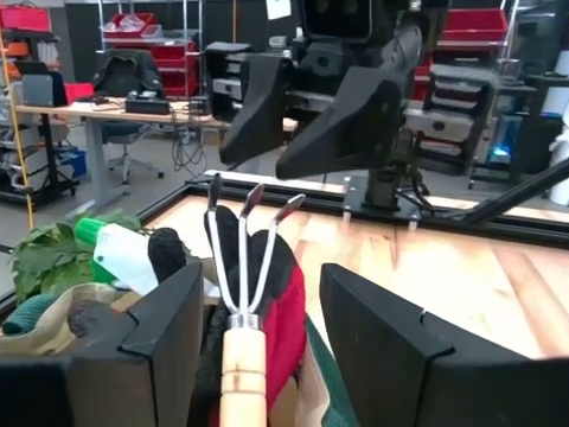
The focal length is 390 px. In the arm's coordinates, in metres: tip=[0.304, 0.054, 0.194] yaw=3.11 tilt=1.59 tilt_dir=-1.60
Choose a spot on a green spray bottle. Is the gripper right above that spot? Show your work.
Green spray bottle: pixel (110, 247)
Going straight down, the gripper lands: below the picture
Error right in the picture: about -0.075 m
Error up in the picture: about 0.102 m
Picture right, in the arm's axes = (cos(yaw), sin(yaw)) = (cos(3.11), sin(3.11)) = (-1.000, 0.032)
Picture up, in the arm's axes = (-sin(yaw), cos(yaw)) = (-0.032, -1.000)
Move = error right * picture right + error up * picture up = -0.075 * (-1.000, 0.032) + 0.102 * (-0.032, -1.000) = (0.072, -0.104) m
Target = tip + move = (0.304, 0.054) + (0.072, -0.104) = (0.376, -0.050) m
Length of the move = sqrt(0.072^2 + (-0.104)^2) = 0.126 m
Lined up (within 0.02 m)? 0.126 >= 0.02, so no
